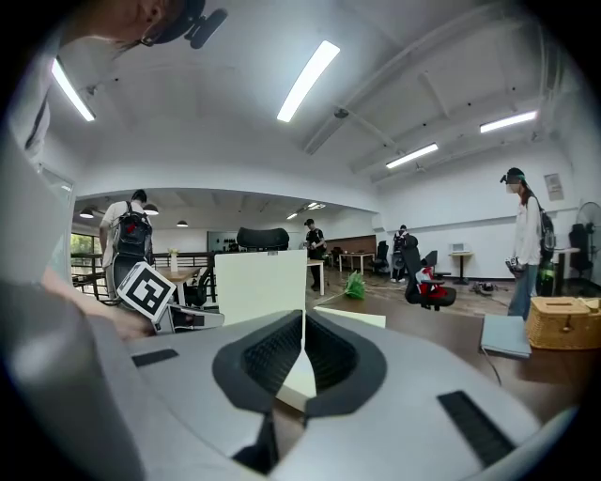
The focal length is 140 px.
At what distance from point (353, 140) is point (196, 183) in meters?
3.442

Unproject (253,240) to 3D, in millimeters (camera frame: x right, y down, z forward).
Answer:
(-337, -5, 909)

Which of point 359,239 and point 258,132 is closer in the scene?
point 258,132

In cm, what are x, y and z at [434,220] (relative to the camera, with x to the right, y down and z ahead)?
(345.7, -54.6, 294.9)

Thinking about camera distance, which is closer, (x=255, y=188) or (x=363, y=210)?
(x=255, y=188)

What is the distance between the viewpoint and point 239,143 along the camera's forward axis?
2.451 metres

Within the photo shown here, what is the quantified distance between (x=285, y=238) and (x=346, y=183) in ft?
11.249

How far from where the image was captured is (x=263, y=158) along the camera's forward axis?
8.839ft

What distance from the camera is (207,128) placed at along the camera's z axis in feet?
6.926

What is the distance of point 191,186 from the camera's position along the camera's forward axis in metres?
2.060

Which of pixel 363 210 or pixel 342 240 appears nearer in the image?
pixel 363 210

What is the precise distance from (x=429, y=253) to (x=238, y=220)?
18.932ft

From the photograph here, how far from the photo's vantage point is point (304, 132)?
2.697m

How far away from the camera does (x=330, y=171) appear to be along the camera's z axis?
3.498 meters

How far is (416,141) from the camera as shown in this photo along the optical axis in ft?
7.476

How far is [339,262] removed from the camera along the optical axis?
5666 mm

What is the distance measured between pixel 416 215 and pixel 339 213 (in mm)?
2922
